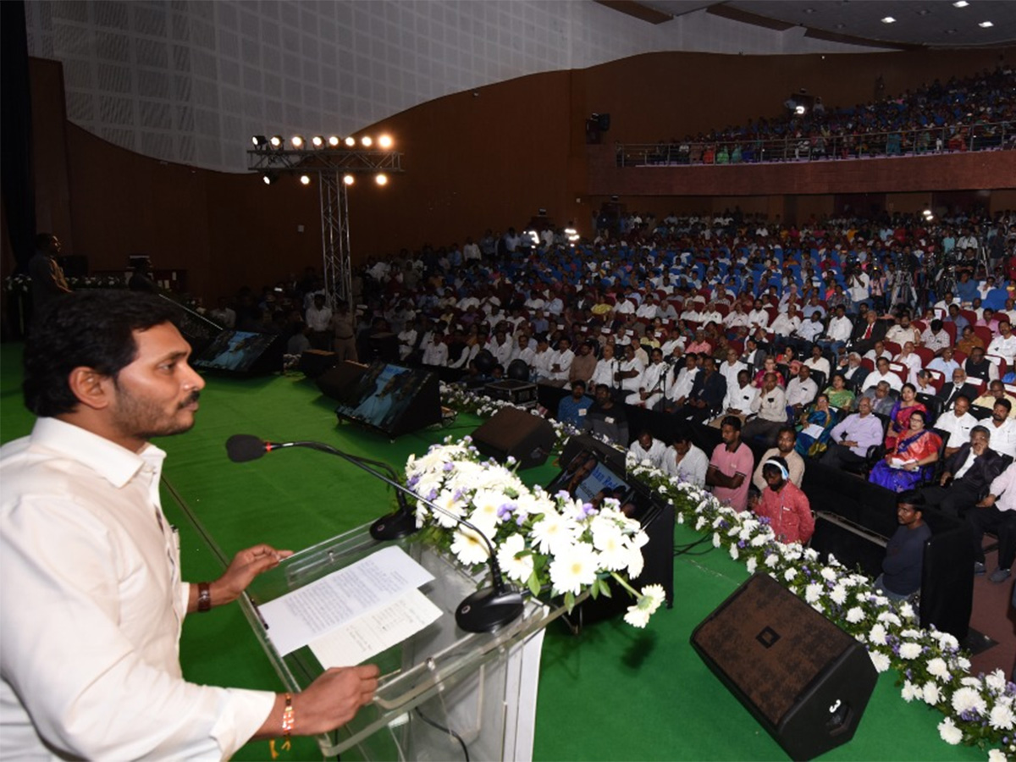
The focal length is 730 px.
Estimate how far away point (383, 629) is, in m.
1.645
